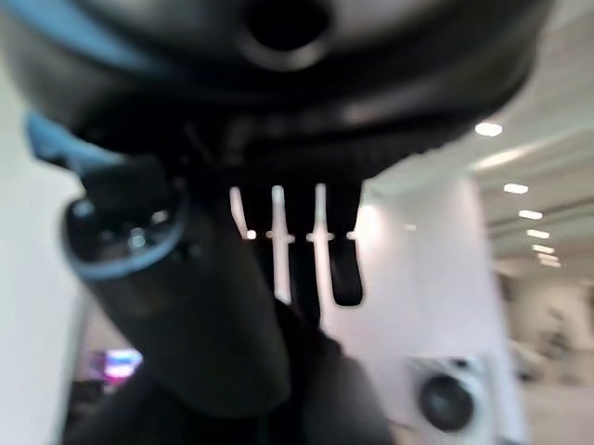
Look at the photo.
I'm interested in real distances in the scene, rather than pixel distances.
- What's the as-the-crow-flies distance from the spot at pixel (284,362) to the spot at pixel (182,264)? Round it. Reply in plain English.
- Estimated: 4 centimeters.
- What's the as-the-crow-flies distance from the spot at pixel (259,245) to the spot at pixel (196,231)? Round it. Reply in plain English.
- Estimated: 7 centimeters.
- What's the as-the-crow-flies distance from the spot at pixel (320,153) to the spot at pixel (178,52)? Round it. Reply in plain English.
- Estimated: 3 centimeters.
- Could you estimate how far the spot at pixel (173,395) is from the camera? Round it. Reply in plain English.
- Approximately 7 centimeters.
